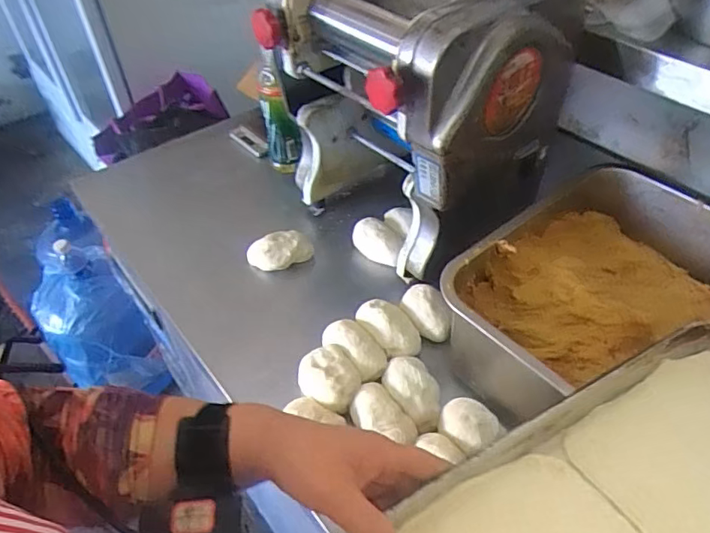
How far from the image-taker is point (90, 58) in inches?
52.97

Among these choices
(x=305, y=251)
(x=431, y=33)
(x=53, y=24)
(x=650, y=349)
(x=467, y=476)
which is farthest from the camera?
(x=53, y=24)

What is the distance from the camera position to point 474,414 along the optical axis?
22.14 inches

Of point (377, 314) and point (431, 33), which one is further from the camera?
point (377, 314)

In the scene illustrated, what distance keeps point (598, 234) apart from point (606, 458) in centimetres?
36.0

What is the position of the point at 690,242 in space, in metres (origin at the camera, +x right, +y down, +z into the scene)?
(0.416, -0.030, 0.648)

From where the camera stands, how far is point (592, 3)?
2.136 ft

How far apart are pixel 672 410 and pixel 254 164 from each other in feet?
2.431

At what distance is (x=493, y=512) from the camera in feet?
1.194

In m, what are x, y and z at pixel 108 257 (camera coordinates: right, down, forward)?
(-0.586, -0.021, 1.240)

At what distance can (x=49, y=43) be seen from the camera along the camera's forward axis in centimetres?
160.0

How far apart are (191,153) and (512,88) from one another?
0.654m

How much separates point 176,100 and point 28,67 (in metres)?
1.224

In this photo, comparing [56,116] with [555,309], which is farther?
[56,116]

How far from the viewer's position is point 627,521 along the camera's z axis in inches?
14.02

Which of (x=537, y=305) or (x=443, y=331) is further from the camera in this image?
(x=443, y=331)

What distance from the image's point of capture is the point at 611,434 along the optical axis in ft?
1.332

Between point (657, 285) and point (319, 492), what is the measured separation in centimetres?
50.3

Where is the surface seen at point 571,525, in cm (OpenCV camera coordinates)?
(14.8, 17.6, 35.6)

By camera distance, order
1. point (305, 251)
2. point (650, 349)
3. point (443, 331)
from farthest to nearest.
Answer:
1. point (305, 251)
2. point (443, 331)
3. point (650, 349)

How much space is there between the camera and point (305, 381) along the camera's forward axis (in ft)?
1.969

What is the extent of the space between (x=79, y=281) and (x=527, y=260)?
106.3 cm

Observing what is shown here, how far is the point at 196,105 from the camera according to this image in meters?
1.268
